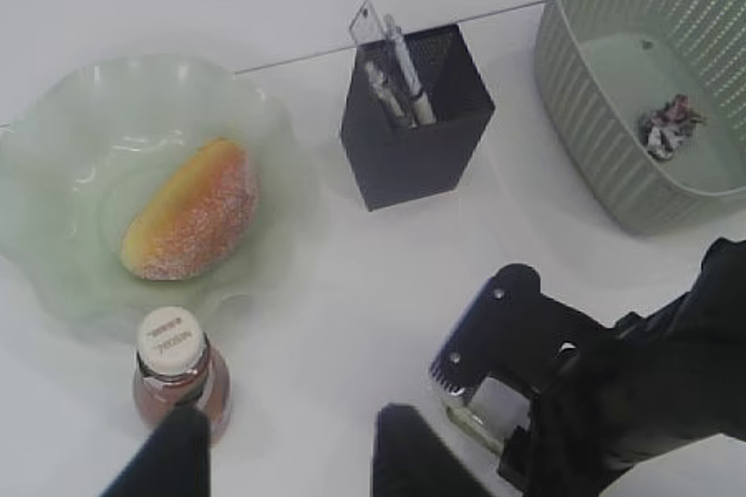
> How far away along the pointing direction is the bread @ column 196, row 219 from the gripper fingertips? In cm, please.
40.7 cm.
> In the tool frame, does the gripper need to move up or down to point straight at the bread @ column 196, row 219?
Down.
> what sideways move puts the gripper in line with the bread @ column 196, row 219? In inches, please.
2.3 in to the left.
